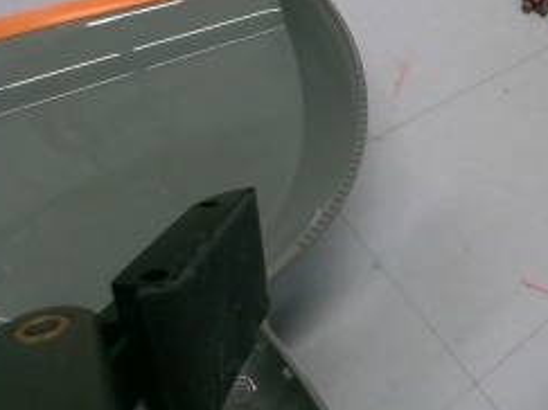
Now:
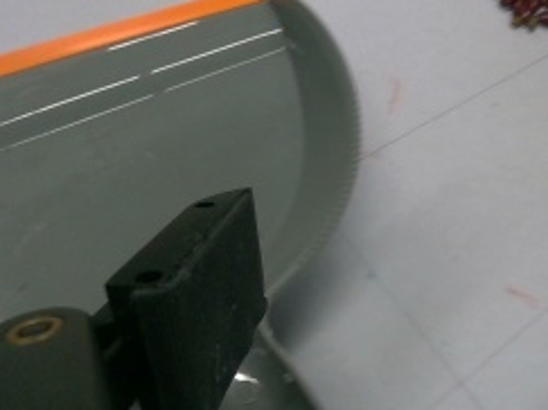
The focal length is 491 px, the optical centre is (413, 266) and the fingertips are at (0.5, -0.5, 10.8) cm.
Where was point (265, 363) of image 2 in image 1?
[262, 359]
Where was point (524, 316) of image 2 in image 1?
[542, 312]
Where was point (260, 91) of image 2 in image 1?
[255, 70]
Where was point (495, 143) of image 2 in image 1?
[507, 129]
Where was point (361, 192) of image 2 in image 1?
[366, 177]
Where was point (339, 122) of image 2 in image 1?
[342, 108]
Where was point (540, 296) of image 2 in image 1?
out of view
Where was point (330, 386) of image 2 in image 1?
[333, 385]
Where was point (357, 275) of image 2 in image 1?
[361, 266]
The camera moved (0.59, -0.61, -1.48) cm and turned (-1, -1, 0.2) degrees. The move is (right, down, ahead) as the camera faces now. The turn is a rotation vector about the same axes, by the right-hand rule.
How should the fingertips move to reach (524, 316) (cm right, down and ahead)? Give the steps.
In image 1: (542, 312)
Lens distortion: small
Without the rotation = (542, 312) rotated by (1, 1, -0.2) degrees = (551, 303)
Shift in x = 551 − 524 = 27 px
Pixels from centre = 551 − 413 = 138 px
Depth = (focal length × move right − pixels from centre × move ahead) ÷ shift = (491 × 0.59 − 138 × (-1.48)) ÷ 27 = (289.69 − (-204.24)) ÷ 27 = 493.93 ÷ 27 = 18.3 cm
Right of the camera = (x − centre x) × depth ÷ focal length = (524 − 413) × 18.3 ÷ 491 = 4.1 cm
Down from the camera = (y − centre y) × depth ÷ focal length = (316 − 266) × 18.3 ÷ 491 = 1.9 cm
Offset = (right, down, depth) − fingertips = (4.1, 1.9, 18.3) − (0.5, -0.5, 10.8) = (3.6, 2.4, 7.5) cm
Between the fingers? no
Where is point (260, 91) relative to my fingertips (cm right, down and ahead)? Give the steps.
In image 1: (255, 70)
Lens distortion: small
Without the rotation = (255, 70) rotated by (1, 1, -0.2) degrees = (263, 62)
Shift in y = 62 − 91 = -29 px
Pixels from centre = 62 − 266 = -204 px
Depth = (focal length × move down − pixels from centre × move ahead) ÷ shift = (491 × (-0.61) − (-204) × (-1.48)) ÷ (-29) = (-299.51 − 301.92) ÷ (-29) = -601.43 ÷ (-29) = 20.7 cm
Right of the camera = (x − centre x) × depth ÷ focal length = (260 − 413) × 20.7 ÷ 491 = -6.5 cm
Down from the camera = (y − centre y) × depth ÷ focal length = (91 − 266) × 20.7 ÷ 491 = -7.4 cm
Offset = (right, down, depth) − fingertips = (-6.5, -7.4, 20.7) − (0.5, -0.5, 10.8) = (-7.0, -6.9, 9.9) cm
Between the fingers? no
